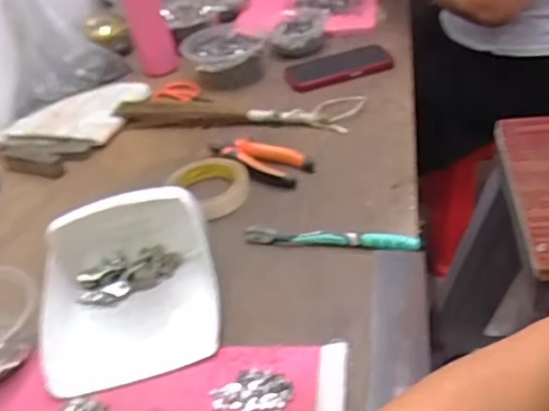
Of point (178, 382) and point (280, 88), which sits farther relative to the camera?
point (280, 88)

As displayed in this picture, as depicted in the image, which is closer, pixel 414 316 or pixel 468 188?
pixel 414 316

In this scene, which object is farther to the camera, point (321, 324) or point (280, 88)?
point (280, 88)

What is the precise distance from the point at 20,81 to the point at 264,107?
0.423 m

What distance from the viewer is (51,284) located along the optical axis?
585 mm

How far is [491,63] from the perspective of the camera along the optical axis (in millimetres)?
1164

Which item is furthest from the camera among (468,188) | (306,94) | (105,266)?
(468,188)

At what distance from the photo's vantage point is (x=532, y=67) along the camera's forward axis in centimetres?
115.7

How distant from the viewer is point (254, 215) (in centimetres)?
65.8

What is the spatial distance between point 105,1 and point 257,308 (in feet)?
2.942

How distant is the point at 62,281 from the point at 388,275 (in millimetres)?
318

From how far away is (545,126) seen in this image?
770mm

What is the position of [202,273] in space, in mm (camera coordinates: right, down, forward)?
(-70, 67, 583)

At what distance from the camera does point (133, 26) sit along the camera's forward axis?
0.986 meters

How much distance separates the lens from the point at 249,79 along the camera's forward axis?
0.956 m

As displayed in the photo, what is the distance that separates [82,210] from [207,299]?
14.5 centimetres

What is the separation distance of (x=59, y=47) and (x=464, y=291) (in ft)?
2.645

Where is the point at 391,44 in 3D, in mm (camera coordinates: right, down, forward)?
(199, -273, 975)

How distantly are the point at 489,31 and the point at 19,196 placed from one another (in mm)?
876

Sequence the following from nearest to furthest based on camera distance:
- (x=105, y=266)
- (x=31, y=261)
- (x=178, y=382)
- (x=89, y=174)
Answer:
(x=178, y=382), (x=105, y=266), (x=31, y=261), (x=89, y=174)

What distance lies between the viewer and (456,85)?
117.1 cm

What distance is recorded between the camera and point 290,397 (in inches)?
17.98

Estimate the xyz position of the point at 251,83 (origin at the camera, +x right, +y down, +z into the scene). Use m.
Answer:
(-0.035, -0.200, 0.960)
